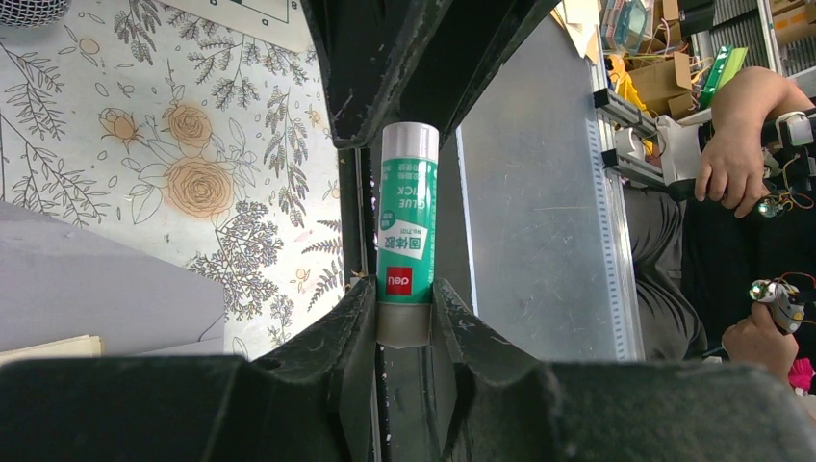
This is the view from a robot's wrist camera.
the glue stick width estimate (cm): 2
the white cap at pixel (409, 137) measured width (cm): 1
larger_object the white cap at pixel (409, 137) or the glue stick: glue stick
distance from camera to the glue stick (cm): 13
real distance the glue stick at pixel (406, 235) to the white cap at pixel (409, 137) (cm): 3
measured depth of the white cap at pixel (409, 137) (cm): 12
